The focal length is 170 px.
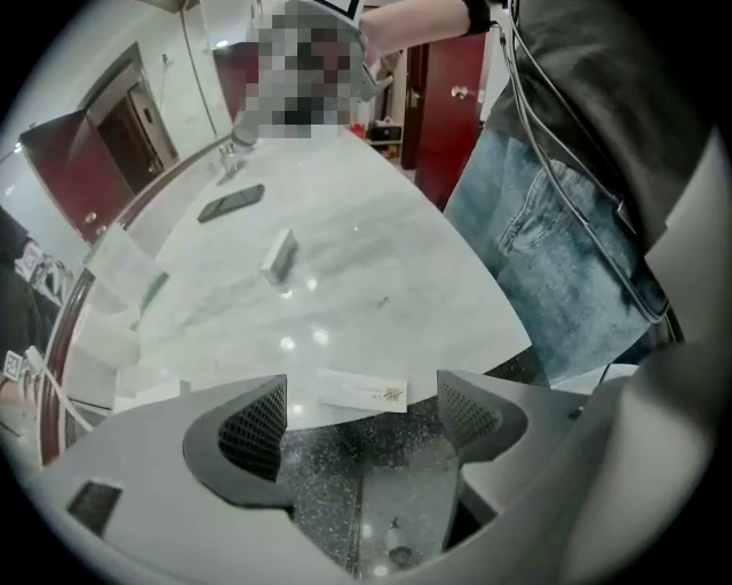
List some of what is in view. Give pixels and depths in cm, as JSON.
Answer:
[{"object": "flat packet", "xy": [365, 392], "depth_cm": 11.2}]

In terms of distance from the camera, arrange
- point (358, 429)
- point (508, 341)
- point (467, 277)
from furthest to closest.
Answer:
point (467, 277), point (508, 341), point (358, 429)

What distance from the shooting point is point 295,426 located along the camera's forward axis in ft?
0.368

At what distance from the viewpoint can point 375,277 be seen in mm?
184

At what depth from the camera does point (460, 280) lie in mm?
174

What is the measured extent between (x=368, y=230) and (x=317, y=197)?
142mm

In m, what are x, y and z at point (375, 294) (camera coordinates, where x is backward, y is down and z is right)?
(-0.173, 0.005, 0.015)

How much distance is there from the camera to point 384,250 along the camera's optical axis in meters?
0.203

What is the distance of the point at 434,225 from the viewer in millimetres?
224

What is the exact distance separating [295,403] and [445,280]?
186 millimetres

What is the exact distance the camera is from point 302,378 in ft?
0.437

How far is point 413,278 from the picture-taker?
17.9cm

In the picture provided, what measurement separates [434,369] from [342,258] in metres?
0.150

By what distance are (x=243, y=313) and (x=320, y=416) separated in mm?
136

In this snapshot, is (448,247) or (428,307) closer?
(428,307)

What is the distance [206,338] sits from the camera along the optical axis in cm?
15.6

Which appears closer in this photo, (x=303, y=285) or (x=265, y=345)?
(x=265, y=345)

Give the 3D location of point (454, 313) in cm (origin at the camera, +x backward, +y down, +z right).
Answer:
(-15.4, 2.4, 9.0)
